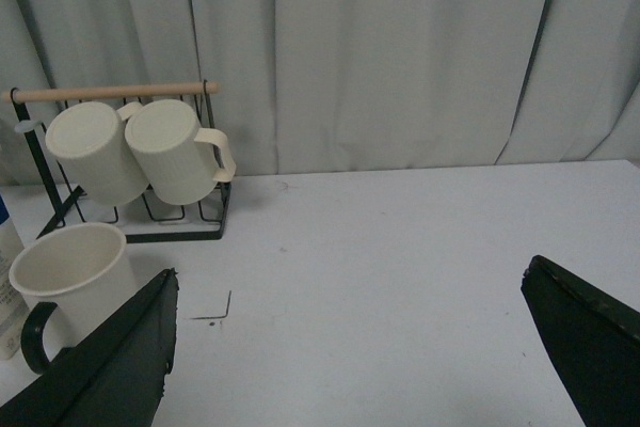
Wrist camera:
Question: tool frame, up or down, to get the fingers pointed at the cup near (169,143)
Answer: down

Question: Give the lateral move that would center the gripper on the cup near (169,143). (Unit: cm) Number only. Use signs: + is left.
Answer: 14.0

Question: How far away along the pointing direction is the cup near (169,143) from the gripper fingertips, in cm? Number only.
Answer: 31.0

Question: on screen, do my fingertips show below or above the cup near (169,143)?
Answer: below

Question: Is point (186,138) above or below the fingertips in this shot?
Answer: above

